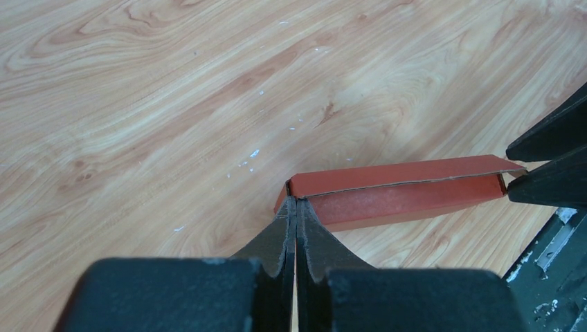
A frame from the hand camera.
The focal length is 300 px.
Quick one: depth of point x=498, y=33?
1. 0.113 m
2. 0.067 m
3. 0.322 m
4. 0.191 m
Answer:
3
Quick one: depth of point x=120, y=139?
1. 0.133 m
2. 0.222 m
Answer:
2
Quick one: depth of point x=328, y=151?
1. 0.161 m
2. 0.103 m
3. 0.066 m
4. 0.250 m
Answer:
4
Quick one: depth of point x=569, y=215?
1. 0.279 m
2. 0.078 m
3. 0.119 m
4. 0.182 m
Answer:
1
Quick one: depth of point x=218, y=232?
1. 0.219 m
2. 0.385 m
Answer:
1
